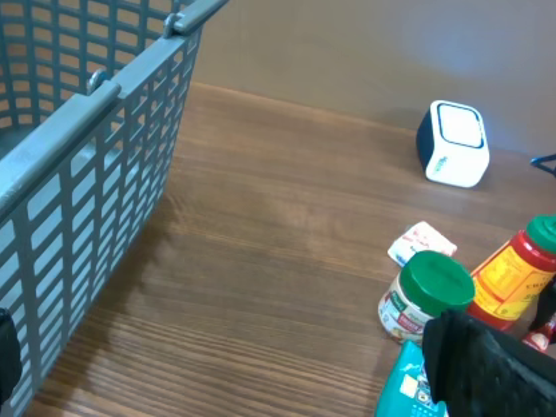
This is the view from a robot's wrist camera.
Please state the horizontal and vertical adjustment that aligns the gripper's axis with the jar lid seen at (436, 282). 201 millimeters to the right, 202 millimeters down
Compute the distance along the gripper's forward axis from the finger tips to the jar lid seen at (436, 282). 260 millimeters
